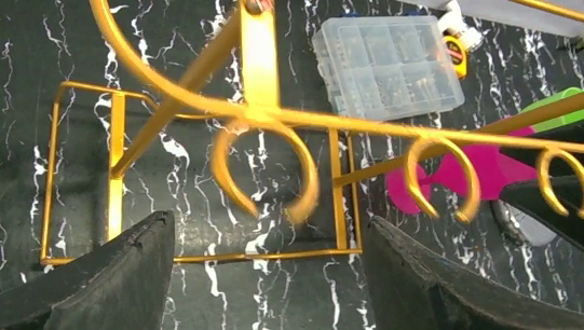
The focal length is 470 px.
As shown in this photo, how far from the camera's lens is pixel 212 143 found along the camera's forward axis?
0.500 metres

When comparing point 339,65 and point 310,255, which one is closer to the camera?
point 310,255

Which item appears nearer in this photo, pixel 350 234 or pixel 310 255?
pixel 310 255

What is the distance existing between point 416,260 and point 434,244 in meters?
0.555

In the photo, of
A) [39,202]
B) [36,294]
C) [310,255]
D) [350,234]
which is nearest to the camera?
[36,294]

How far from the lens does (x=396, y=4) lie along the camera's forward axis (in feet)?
2.307

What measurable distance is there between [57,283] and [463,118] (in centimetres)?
70.6

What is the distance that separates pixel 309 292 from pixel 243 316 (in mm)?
82

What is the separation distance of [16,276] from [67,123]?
0.143 meters

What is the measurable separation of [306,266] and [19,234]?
28.7cm

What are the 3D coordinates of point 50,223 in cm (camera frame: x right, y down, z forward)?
(-21.4, 5.2, 40.2)

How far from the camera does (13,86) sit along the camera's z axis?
413mm

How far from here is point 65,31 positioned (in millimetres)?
448

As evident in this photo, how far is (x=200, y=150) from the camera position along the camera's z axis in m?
0.491

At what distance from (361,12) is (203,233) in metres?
0.390

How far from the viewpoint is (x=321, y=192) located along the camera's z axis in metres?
0.555

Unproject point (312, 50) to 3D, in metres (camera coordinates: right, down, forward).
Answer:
(0.026, -0.147, 0.599)

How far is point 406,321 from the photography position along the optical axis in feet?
0.337

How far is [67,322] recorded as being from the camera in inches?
2.84

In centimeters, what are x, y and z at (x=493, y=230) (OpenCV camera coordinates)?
(29.4, 9.5, 69.1)

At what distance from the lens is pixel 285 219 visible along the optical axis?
20.57 inches

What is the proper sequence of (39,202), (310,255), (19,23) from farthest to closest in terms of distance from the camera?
(310,255), (19,23), (39,202)

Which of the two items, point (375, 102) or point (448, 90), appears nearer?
point (375, 102)
